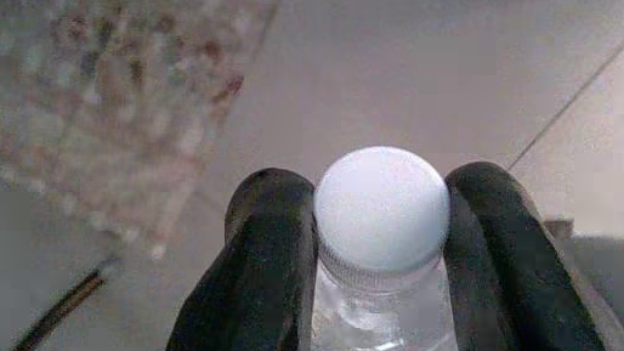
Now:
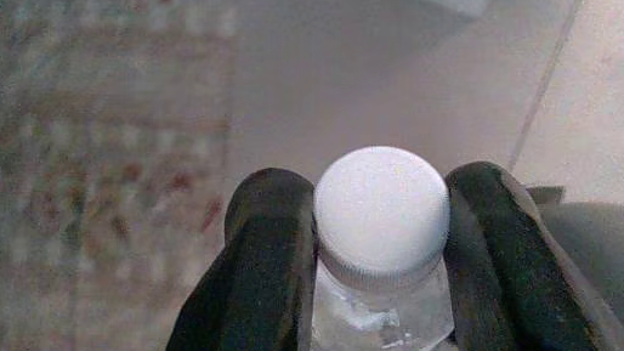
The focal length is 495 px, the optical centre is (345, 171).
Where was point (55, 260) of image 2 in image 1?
[64, 81]
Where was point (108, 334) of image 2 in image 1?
[90, 170]
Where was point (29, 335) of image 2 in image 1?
[15, 145]
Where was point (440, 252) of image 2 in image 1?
on the gripper
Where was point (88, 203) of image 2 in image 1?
[113, 38]
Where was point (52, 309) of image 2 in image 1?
[45, 127]
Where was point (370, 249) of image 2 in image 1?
moved
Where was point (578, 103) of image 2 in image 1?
[616, 107]
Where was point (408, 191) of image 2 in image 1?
moved
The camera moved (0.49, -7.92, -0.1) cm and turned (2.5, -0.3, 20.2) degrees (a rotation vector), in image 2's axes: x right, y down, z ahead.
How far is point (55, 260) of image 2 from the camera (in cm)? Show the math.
Same point in image 1: (64, 81)
Lens distortion: small
Without the rotation = (64, 81) rotated by (-2.5, 0.3, -20.2) degrees = (58, 204)
Parallax in y = 204 − 260 = -56 px
Pixels from centre = 204 − 171 = 33 px
Depth = (focal length × move down − pixels from centre × move ahead) ÷ parallax = (495 × (-7.92) − 33 × (-0.1)) ÷ (-56) = (-3920.4 − (-3.3)) ÷ (-56) = -3917.1 ÷ (-56) = 69.9 cm
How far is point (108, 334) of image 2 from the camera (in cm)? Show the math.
Same point in image 1: (90, 170)
Lens distortion: small
Without the rotation = (90, 170) rotated by (-2.5, 0.3, -20.2) degrees = (111, 279)
Parallax in y = 279 − 334 = -55 px
Pixels from centre = 279 − 171 = 108 px
Depth = (focal length × move down − pixels from centre × move ahead) ÷ parallax = (495 × (-7.92) − 108 × (-0.1)) ÷ (-55) = (-3920.4 − (-10.8)) ÷ (-55) = -3909.6 ÷ (-55) = 71.1 cm
